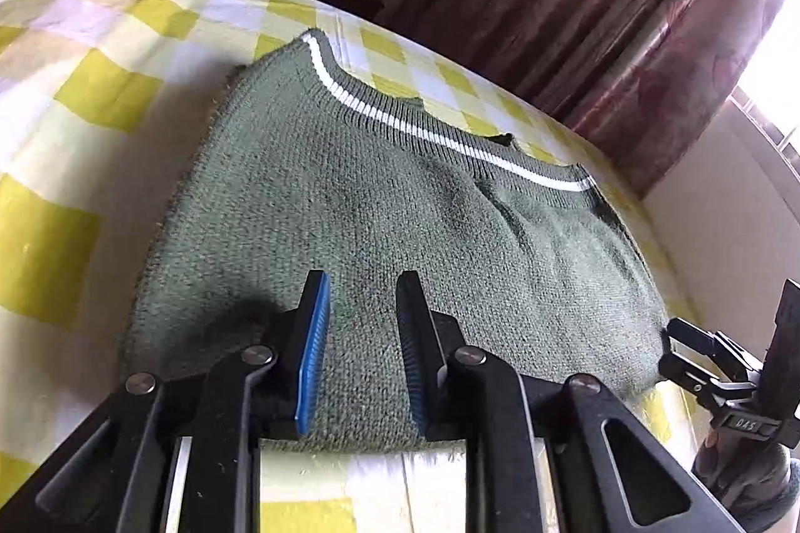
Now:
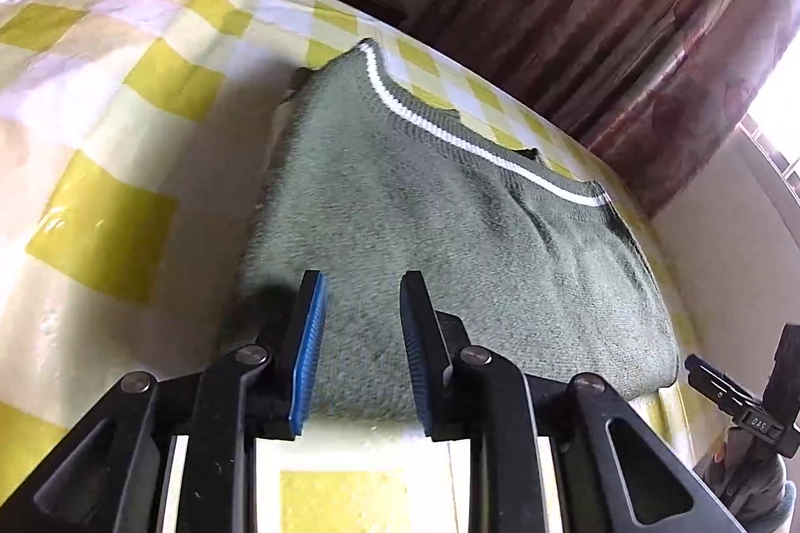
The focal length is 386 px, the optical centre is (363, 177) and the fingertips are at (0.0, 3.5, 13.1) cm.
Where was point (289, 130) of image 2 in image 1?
[205, 135]
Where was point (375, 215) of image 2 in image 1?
[306, 223]
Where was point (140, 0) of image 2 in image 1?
[78, 11]
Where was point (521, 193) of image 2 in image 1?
[492, 184]
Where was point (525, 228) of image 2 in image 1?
[493, 223]
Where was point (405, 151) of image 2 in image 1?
[352, 147]
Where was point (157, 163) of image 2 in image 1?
[87, 178]
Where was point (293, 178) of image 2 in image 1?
[203, 188]
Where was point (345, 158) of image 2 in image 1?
[275, 160]
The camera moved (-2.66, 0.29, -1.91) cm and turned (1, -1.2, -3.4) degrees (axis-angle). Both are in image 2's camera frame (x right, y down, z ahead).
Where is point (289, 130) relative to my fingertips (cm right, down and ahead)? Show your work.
In image 1: (205, 135)
Lens distortion: too large to triangulate
Estimated depth: about 17.6 cm
Right of the camera = (x - centre x) * depth / focal length = (289 - 363) * 17.6 / 386 = -3.4 cm
Down from the camera = (y - centre y) * depth / focal length = (130 - 177) * 17.6 / 386 = -2.1 cm
Offset = (right, down, depth) - fingertips = (-3.4, -2.1, 17.6) - (0.0, 3.5, 13.1) = (-3.4, -5.6, 4.5) cm
Would closing now pinch that exact spot? no
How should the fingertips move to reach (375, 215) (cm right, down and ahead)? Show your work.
In image 1: (306, 223)
Lens distortion: small
Corrected for the turn = (306, 223) rotated by (-1, 1.2, 3.4) degrees = (311, 226)
Disparity in x = 311 - 375 = -64 px
Pixels from centre = 311 - 363 = -52 px
Depth = (focal length * move right - pixels from centre * move ahead) / disparity = (386 * (-2.66) - (-52) * (-1.91)) / (-64) = (-1026.76 - 99.32) / (-64) = -1126.08 / (-64) = 17.6 cm
Right of the camera = (x - centre x) * depth / focal length = (375 - 363) * 17.6 / 386 = 0.5 cm
Down from the camera = (y - centre y) * depth / focal length = (215 - 177) * 17.6 / 386 = 1.7 cm
Offset = (right, down, depth) - fingertips = (0.5, 1.7, 17.6) - (0.0, 3.5, 13.1) = (0.5, -1.8, 4.5) cm
Would closing now pinch that exact spot? no
